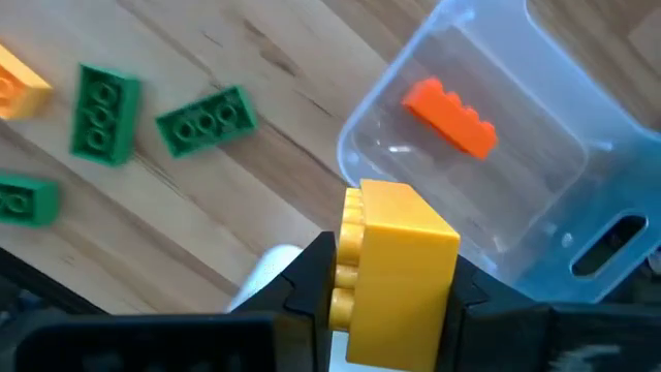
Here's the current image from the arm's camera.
Longest side of the green block @ (108, 89) — how long?
6.4 cm
distance from camera to the green block @ (108, 89)?
22.6 cm
What is the distance between the camera and the yellow-orange block @ (26, 89)?
22.3 cm
